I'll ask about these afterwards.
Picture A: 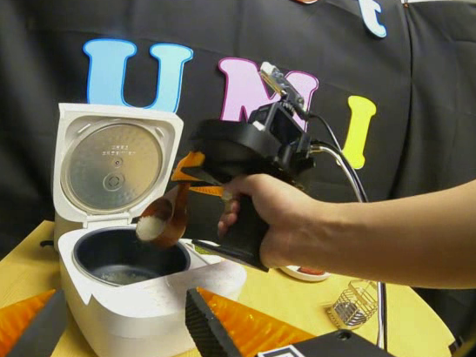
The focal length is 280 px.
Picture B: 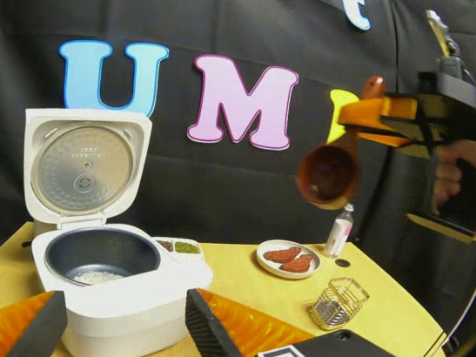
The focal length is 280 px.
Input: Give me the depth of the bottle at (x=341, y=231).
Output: 34.3 inches.
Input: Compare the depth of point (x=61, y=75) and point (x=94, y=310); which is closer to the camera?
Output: Point (x=94, y=310).
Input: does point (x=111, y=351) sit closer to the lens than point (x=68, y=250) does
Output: Yep.
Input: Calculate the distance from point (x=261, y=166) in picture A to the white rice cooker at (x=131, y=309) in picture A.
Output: 9.1 inches.
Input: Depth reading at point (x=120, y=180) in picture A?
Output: 19.7 inches.
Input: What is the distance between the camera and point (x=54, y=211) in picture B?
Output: 17.1 inches.
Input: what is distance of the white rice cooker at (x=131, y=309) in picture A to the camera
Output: 10.9 inches.
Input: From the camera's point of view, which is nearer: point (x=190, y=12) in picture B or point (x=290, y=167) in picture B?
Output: Point (x=190, y=12) in picture B.
